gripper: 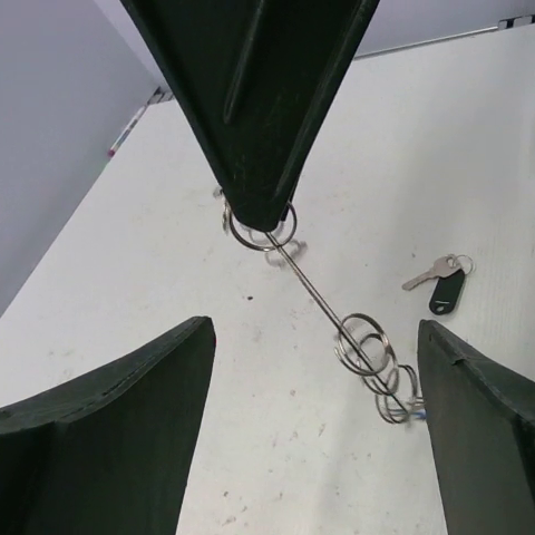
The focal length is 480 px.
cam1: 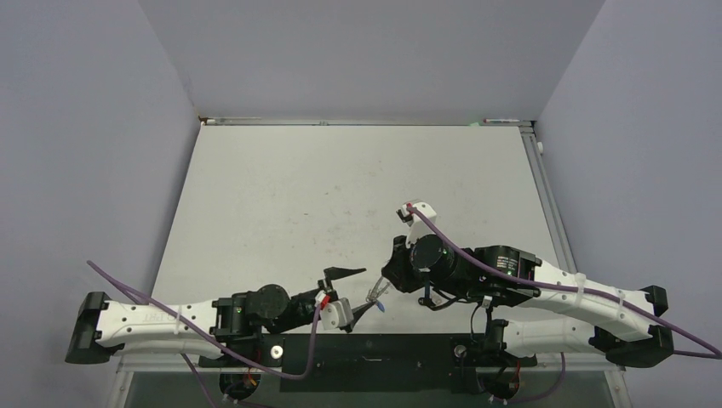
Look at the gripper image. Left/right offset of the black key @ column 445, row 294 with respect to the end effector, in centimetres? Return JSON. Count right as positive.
{"right_cm": 9.8}
